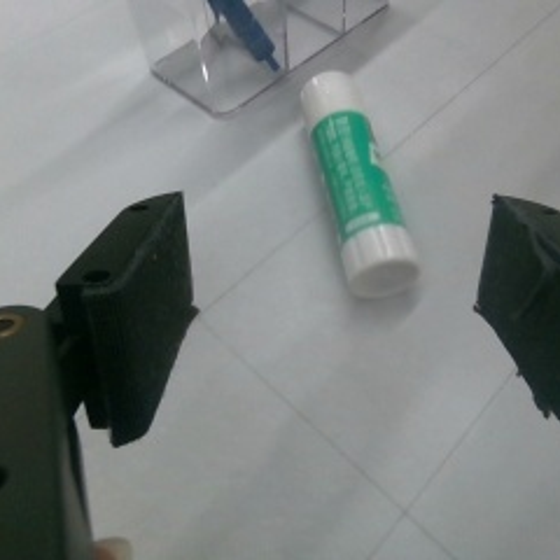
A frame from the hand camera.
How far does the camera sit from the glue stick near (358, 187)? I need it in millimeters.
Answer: 178 mm
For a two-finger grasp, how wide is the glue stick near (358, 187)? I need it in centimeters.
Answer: 2.2 cm
